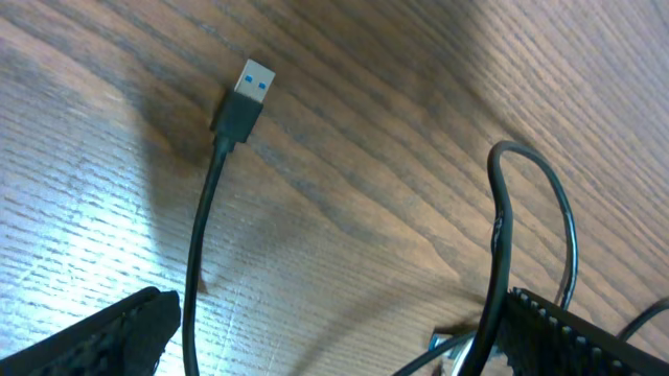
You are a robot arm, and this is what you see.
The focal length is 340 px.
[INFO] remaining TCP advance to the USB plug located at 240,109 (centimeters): 5.7
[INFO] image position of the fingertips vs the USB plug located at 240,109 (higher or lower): lower
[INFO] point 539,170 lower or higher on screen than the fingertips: higher
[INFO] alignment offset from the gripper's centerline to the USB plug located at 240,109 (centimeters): left 3.6, then up 4.3
